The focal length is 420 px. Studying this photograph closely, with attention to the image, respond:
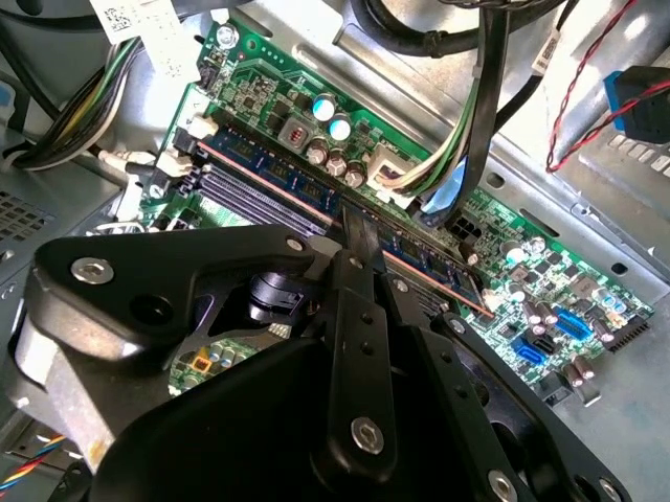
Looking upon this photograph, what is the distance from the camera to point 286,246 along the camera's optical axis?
11.1cm

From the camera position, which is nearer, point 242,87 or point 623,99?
point 623,99

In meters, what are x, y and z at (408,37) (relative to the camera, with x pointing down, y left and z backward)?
(-0.076, -0.027, -0.147)

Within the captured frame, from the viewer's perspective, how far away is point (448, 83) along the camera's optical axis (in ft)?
0.552

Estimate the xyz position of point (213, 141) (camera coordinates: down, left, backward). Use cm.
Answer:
(-3.9, 4.4, -14.9)

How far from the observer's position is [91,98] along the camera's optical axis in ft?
0.533

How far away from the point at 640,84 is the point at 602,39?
0.102ft

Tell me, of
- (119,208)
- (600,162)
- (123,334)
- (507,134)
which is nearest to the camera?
(123,334)

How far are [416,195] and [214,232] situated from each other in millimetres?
75

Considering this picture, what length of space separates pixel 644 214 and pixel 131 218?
0.209 meters

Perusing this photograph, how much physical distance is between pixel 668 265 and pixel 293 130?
131mm

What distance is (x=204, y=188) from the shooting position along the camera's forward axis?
17.7cm

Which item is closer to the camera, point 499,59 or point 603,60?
point 499,59

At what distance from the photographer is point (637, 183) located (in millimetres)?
138

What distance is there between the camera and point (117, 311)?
0.213 ft

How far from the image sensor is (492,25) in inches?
3.75

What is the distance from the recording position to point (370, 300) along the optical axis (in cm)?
10.5

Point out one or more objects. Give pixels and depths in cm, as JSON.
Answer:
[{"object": "ram", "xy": [273, 178], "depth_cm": 15.7}]
